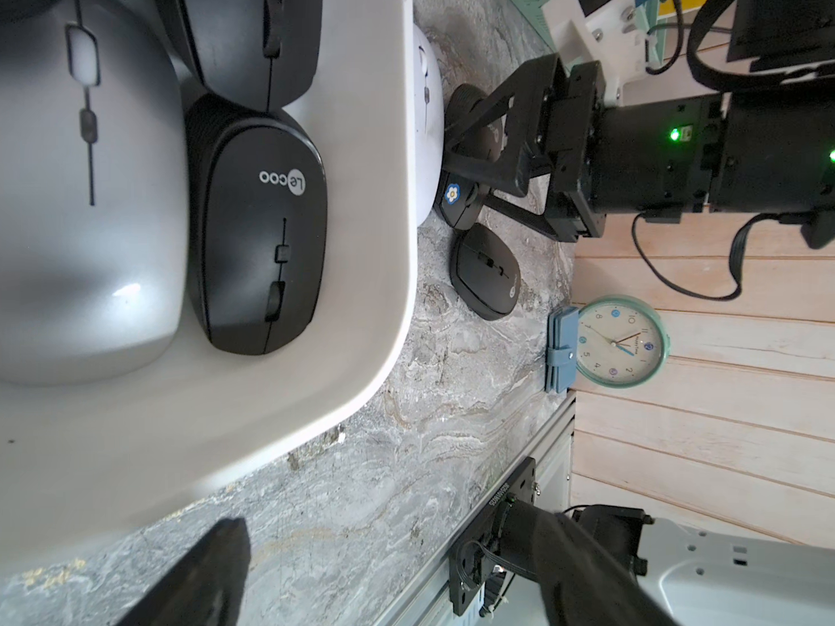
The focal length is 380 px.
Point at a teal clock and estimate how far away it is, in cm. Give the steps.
Pixel: (622, 352)
Endpoints: (623, 295), (623, 387)
Span in the image = 387 − 295 = 92 px
Real span ≈ 12.3 cm
Depth = focal length × real span / span in the image = 380 × 12.3 / 92 = 50.8 cm
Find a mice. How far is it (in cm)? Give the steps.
Pixel: (240, 14)
Endpoints: (170, 37), (319, 37)
Span in the image = 319 − 170 = 149 px
Real span ≈ 4.8 cm
Depth = focal length × real span / span in the image = 380 × 4.8 / 149 = 12.2 cm
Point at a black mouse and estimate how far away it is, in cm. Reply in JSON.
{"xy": [482, 260], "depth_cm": 30.1}
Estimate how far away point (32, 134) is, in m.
0.095
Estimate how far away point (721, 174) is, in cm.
18.3
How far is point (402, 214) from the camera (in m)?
0.152
